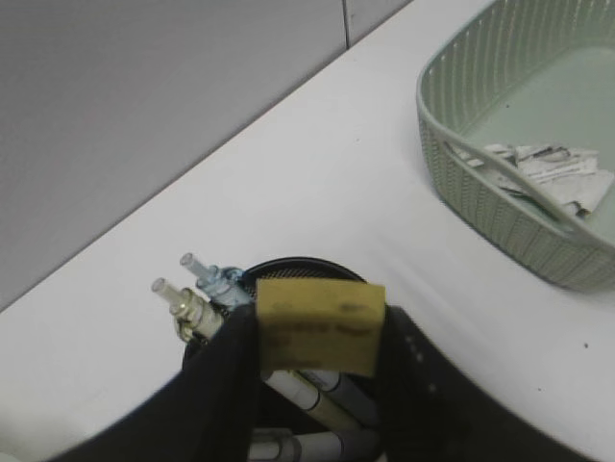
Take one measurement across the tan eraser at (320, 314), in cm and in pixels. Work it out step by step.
Actual size ≈ 2.3 cm
Edges: (317, 369), (322, 278)
Apparent size = √((322 − 317)² + (369 − 278)²) = 91 px
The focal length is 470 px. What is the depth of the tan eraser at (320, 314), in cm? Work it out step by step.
Distance from the camera = focal length × actual size / apparent size = 470 × 2.3 / 91 = 11.9 cm
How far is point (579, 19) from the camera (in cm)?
31.6
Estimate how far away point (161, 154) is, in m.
0.322
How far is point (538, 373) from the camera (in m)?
0.245
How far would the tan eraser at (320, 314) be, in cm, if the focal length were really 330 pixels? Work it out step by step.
Distance from the camera = focal length × actual size / apparent size = 330 × 2.3 / 91 = 8.3 cm
